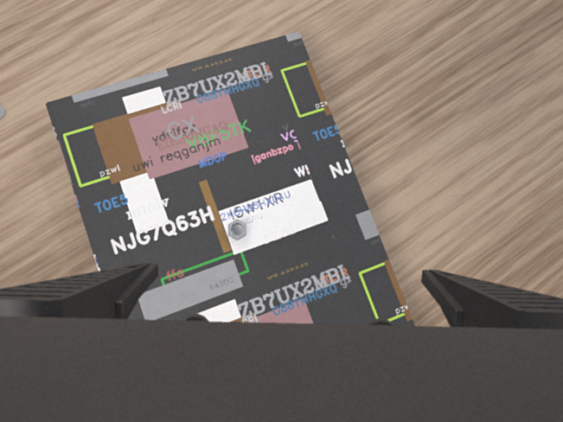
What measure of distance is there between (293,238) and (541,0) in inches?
9.55

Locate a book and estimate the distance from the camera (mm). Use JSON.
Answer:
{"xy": [220, 169], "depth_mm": 220}

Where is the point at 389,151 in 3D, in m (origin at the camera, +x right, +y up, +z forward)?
(0.067, 0.037, 0.249)

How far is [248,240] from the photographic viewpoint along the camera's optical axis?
21.6cm

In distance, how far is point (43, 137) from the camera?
231mm

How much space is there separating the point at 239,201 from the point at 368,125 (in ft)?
0.315

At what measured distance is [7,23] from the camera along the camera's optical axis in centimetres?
23.8

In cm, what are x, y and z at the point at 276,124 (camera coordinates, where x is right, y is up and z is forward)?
(-0.3, 4.8, 22.6)

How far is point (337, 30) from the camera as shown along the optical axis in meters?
0.258

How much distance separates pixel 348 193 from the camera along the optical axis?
0.737 feet

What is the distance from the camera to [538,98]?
26.4cm

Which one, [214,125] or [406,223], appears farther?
[406,223]

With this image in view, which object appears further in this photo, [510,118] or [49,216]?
[510,118]

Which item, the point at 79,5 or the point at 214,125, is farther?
the point at 79,5

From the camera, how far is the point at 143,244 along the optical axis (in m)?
0.210

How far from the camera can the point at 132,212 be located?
0.696 feet

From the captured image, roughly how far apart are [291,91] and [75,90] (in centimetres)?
12.5

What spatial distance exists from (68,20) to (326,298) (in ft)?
0.723

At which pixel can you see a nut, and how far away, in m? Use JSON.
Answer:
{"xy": [234, 223], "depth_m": 0.211}
